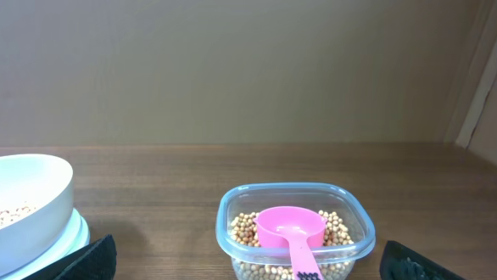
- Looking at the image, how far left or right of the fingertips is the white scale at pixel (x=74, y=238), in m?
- left 0.198m
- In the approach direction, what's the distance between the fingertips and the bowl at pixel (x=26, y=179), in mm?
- roughly 225mm
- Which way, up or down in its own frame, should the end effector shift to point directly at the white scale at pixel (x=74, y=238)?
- down
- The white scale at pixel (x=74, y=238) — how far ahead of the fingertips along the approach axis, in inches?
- roughly 6.5in
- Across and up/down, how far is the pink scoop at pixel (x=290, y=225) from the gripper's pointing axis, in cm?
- right 4.7cm, then down 13.9cm
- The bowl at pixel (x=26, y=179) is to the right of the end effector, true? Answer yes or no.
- no
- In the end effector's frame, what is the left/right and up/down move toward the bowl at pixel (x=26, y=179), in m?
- left 0.283m, then down 0.103m
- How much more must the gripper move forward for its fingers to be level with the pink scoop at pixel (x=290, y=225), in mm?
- roughly 185mm
